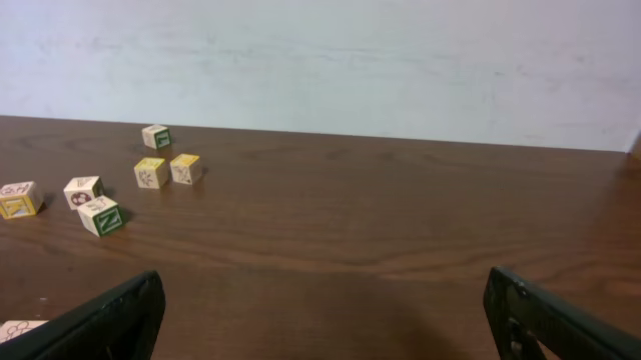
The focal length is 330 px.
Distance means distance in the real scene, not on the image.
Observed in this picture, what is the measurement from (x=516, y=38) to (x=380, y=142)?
0.906 feet

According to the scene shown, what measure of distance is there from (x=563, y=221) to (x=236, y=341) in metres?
0.417

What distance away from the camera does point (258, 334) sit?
264 millimetres

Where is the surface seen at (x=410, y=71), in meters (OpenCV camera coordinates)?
(0.160, -0.185, 0.559)

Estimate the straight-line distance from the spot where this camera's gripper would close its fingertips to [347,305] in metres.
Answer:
0.214

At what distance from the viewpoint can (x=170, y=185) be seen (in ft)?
1.465

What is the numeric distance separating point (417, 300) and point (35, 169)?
540 mm

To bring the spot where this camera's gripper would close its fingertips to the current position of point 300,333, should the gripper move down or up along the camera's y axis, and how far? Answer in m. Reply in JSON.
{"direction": "down", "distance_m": 0.093}

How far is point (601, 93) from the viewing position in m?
0.564

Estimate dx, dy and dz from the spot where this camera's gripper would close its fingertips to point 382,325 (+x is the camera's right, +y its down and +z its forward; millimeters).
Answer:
(55, 90, 180)

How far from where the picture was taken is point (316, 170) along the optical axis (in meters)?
0.498

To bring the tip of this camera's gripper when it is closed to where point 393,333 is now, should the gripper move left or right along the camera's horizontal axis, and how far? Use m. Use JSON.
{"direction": "right", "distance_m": 0.063}

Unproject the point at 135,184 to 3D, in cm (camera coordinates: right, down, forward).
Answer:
(-24.9, 0.8, 44.3)

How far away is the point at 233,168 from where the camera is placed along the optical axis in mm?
493

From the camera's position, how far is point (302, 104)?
0.595 meters

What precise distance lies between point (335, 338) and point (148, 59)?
1.810 ft

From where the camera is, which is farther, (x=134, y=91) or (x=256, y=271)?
(x=134, y=91)

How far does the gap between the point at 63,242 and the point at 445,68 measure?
59.2 cm

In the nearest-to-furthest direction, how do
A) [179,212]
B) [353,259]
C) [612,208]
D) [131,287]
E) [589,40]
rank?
[131,287]
[353,259]
[179,212]
[612,208]
[589,40]

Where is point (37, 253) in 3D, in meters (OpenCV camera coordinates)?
(-0.285, 0.076, 0.327)

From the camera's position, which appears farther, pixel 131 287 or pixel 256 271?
pixel 256 271

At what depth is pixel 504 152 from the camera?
585 millimetres

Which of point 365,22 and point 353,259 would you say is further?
point 365,22

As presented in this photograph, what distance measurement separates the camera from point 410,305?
0.295 m

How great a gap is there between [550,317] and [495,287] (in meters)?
0.022

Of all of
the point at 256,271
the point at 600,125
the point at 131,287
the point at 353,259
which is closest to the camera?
the point at 131,287

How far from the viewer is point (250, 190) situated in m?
0.443
